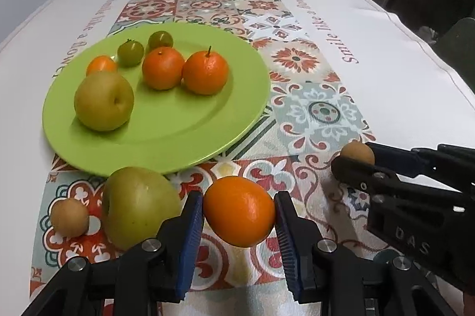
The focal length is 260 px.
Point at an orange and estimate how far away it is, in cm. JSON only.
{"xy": [239, 210], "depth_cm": 10.3}
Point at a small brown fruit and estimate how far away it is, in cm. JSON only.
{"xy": [69, 217], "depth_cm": 12.8}
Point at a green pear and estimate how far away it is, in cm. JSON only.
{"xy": [137, 210], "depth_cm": 11.5}
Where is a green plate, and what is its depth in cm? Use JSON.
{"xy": [175, 137], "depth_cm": 18.7}
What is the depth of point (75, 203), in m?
0.135
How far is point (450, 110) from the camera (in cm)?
26.4
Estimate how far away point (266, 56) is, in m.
0.291
